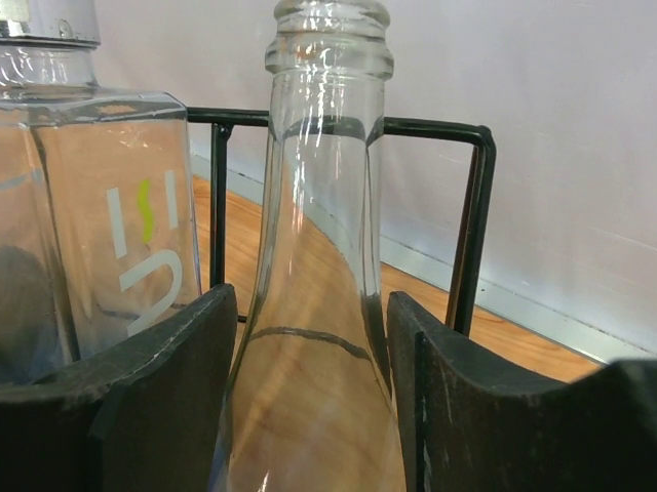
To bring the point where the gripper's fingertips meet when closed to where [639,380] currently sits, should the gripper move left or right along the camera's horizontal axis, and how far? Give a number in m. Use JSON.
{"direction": "right", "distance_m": 0.030}

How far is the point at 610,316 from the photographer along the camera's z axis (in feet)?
0.948

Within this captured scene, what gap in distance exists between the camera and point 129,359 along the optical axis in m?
0.084

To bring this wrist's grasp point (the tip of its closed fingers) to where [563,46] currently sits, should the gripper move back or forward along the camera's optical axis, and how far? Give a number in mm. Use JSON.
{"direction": "forward", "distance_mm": 25}

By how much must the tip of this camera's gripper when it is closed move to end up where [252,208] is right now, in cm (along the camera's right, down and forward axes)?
(-6.1, -5.0, 23.7)

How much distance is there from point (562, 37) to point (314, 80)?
120 mm

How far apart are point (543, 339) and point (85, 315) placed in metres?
0.279

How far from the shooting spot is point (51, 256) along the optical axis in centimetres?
11.3

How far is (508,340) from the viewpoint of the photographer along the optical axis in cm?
29.8

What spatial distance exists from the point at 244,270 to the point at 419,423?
0.899ft

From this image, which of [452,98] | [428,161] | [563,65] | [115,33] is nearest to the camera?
[563,65]

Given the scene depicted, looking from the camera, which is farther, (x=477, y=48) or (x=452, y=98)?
(x=452, y=98)

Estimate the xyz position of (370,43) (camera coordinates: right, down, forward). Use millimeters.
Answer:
(10, -51, 110)

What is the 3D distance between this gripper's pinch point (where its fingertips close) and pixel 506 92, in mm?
137

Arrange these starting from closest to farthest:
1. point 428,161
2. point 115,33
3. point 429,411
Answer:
point 429,411 → point 428,161 → point 115,33

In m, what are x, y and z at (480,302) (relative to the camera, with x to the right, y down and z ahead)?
(0.111, 0.042, 0.321)

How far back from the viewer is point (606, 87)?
0.177 m

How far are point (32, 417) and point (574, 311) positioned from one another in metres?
0.329

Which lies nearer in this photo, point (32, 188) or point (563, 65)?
point (32, 188)

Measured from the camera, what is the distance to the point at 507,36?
0.183 meters

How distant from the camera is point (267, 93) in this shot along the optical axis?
12.11 inches

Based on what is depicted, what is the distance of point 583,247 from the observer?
254 mm

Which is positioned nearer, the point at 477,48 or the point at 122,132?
the point at 122,132

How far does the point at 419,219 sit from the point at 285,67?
22.8 centimetres

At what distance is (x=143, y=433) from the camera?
3.03 inches

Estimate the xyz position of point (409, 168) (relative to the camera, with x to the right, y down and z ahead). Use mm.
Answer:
(52, -50, 284)

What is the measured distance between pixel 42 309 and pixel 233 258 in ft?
0.799
